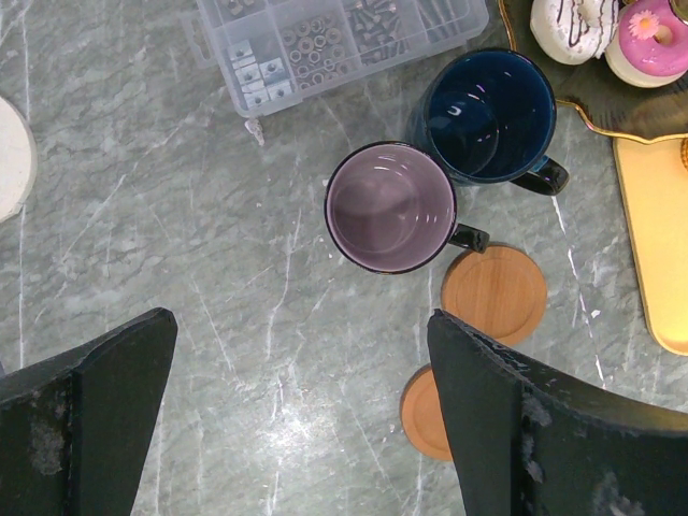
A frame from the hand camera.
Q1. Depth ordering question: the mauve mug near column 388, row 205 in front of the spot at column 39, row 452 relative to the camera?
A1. nope

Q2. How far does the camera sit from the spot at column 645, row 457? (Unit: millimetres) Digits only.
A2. 53

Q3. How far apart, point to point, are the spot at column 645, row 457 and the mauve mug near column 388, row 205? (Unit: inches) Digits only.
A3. 13.7

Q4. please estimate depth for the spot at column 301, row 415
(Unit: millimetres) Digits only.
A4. 409

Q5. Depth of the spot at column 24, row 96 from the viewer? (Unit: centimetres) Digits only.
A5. 37.0

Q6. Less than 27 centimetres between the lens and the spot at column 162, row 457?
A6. nope

